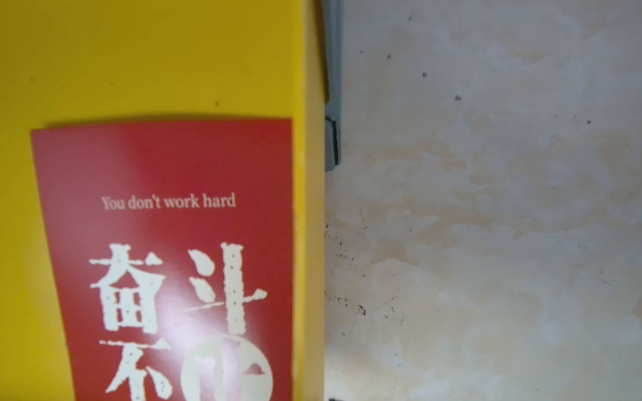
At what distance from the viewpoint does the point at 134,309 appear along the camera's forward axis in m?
0.09

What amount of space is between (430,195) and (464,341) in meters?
0.08

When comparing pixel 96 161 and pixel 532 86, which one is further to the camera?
pixel 532 86

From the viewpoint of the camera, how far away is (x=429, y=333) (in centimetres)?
16.8

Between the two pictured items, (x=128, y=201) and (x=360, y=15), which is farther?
(x=360, y=15)

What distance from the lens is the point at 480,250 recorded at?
0.564 ft

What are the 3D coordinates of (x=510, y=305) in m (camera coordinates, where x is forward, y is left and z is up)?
(0.166, -0.109, -0.056)

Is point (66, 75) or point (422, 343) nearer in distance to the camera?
point (66, 75)

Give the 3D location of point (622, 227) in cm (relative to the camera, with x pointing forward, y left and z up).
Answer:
(16.7, -16.7, -1.5)

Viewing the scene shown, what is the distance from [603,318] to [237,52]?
21.8 cm

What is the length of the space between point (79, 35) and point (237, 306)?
0.285 ft

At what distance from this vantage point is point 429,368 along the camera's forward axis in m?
0.17

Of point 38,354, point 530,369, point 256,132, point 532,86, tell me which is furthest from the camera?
point 532,86

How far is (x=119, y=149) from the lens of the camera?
0.298 feet

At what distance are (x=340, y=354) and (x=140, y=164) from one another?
0.465 feet

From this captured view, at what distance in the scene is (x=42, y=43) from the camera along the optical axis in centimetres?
9.4

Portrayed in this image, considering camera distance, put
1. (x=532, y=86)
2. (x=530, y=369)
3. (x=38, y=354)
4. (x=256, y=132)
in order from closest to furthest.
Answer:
(x=256, y=132)
(x=38, y=354)
(x=530, y=369)
(x=532, y=86)

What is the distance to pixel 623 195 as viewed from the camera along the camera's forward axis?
6.66 inches

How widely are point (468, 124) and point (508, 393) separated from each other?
5.75 inches

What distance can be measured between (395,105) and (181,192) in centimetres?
13.9

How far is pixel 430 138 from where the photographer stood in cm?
18.3

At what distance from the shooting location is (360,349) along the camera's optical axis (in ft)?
0.56

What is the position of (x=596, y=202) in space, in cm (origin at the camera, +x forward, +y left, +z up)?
(17.0, -15.4, -0.2)
